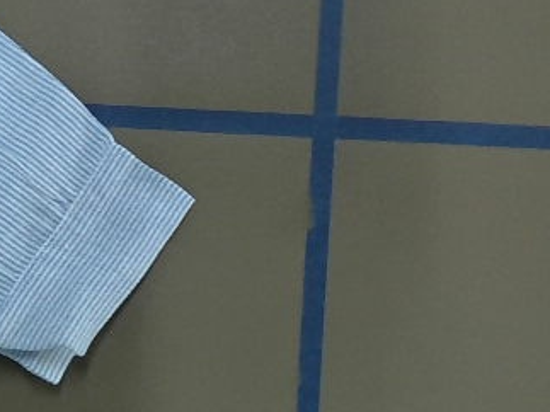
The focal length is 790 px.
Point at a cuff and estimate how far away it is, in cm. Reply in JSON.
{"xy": [128, 210], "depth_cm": 34.6}
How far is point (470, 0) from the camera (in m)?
0.343
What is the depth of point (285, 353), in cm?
34.5
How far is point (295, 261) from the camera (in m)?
0.345
